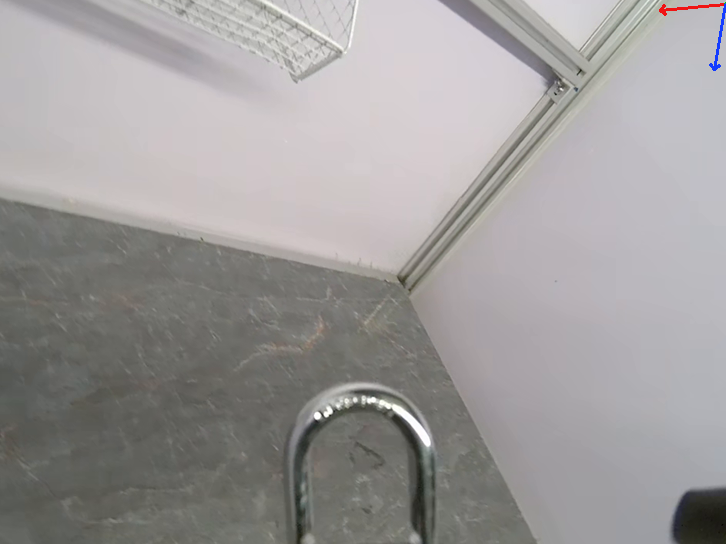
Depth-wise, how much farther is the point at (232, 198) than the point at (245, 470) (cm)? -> Approx. 22.1 cm.
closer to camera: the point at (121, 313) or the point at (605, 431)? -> The point at (121, 313).
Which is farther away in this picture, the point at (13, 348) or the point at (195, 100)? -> The point at (195, 100).
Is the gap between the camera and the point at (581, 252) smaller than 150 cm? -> Yes.
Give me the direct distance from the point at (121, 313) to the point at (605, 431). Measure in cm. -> Approx. 59.8 cm.
